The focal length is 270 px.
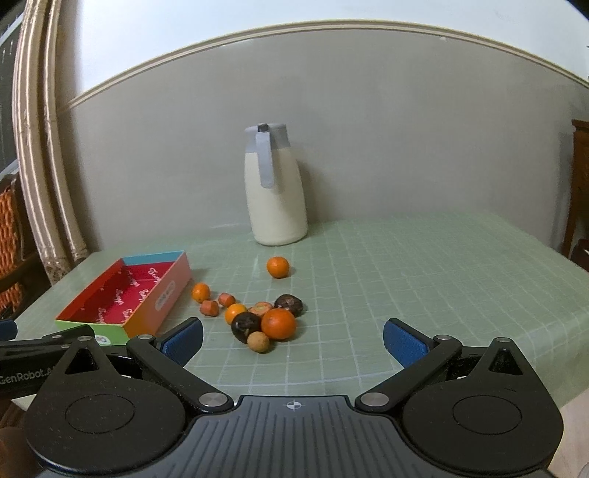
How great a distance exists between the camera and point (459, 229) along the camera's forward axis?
56.1 cm

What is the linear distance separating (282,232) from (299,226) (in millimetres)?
41

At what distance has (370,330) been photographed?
0.325 metres

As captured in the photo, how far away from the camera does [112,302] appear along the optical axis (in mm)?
454

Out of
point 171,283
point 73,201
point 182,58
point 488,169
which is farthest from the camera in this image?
point 73,201

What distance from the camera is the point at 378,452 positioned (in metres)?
0.040

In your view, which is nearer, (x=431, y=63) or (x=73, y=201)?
(x=431, y=63)

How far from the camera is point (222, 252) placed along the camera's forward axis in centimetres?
62.2

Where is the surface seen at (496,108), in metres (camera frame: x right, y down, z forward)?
(0.613, -0.432, 0.576)

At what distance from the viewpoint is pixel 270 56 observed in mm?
578

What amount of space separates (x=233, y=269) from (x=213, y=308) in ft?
0.516

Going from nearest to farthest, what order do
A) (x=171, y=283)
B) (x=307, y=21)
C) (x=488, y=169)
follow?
(x=171, y=283) → (x=307, y=21) → (x=488, y=169)

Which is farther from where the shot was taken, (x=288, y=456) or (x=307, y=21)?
(x=307, y=21)

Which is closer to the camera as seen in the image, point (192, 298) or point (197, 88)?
point (192, 298)

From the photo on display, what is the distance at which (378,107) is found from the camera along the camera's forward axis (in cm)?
61.7

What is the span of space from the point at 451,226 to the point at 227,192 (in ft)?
1.918

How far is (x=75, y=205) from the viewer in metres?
0.743

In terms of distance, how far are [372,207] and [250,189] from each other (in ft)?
1.109

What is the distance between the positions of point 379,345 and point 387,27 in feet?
2.504

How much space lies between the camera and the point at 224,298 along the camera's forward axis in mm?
406

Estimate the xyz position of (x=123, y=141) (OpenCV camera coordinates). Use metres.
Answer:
(-0.508, -0.335, 0.669)

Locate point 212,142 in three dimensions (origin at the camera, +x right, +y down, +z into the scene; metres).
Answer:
(-0.214, -0.292, 0.671)

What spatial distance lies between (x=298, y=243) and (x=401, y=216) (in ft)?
0.985
